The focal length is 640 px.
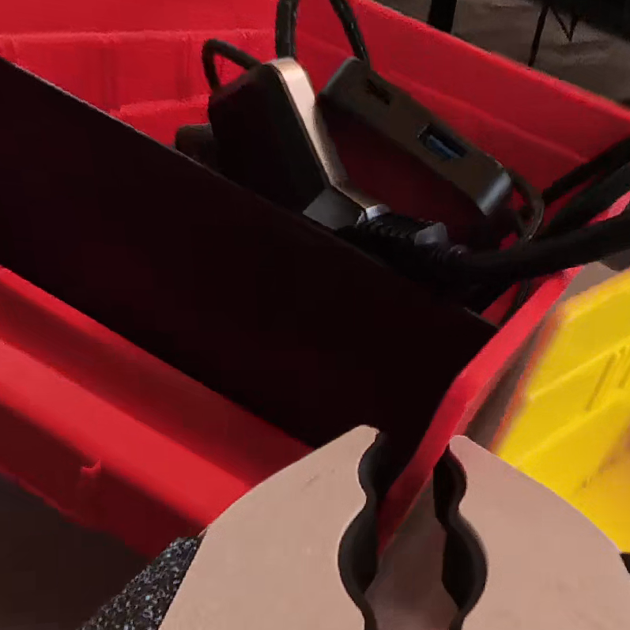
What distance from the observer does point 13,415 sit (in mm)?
143

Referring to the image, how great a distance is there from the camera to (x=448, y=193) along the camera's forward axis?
0.20 m

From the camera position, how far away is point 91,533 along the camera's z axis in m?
0.21

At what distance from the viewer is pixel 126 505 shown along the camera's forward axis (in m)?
0.14

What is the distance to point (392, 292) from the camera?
0.17 metres

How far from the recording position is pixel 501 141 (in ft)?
1.11
